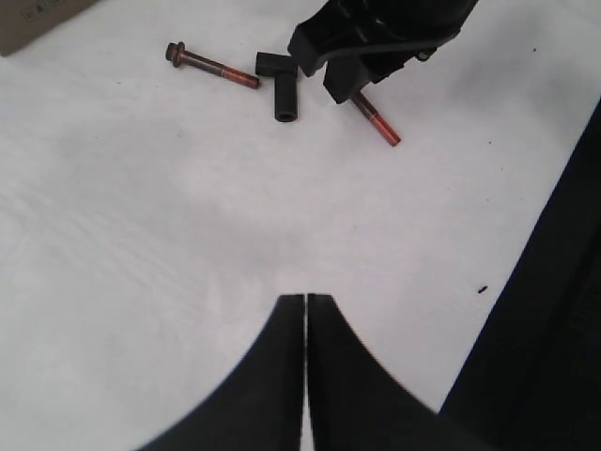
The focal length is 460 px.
the surface at (469, 47) distance to camera - 39.7 cm.
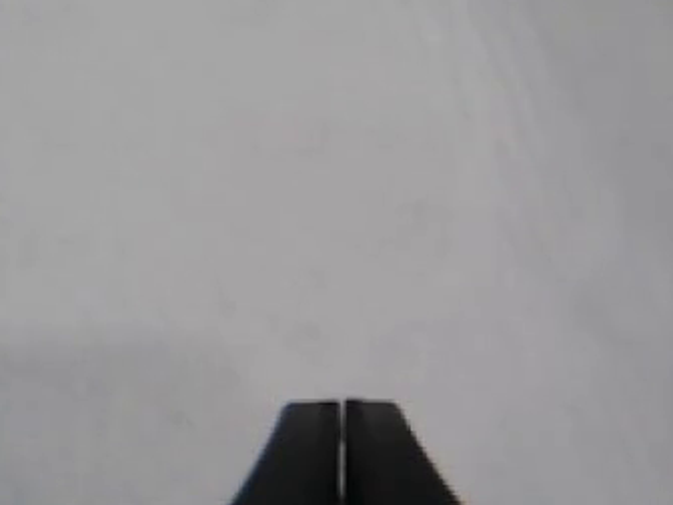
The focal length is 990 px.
the surface at (525, 365) distance to camera - 22.8 cm.
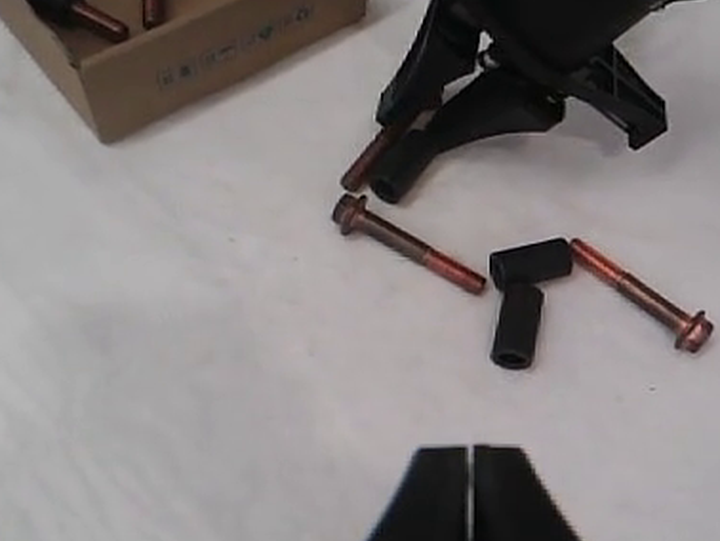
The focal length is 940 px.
the surface at (239, 393) distance to camera - 38.1 cm.
